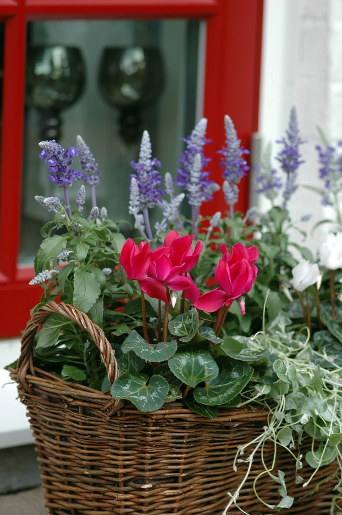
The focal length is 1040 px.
Prompt: Would the lavender-like flower at (147, 181) make it through a 0.08 feet-wide passage? Return JSON.
Response: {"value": false}

Prompt: To pick up the dark glass goblet at (130, 83), how wide is it across in feet? Return JSON.
Response: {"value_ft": 0.4}

Prompt: what is distance of the lavender-like flower at (147, 181) to the camera
I need it in feet. Return JSON.
Response: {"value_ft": 4.3}

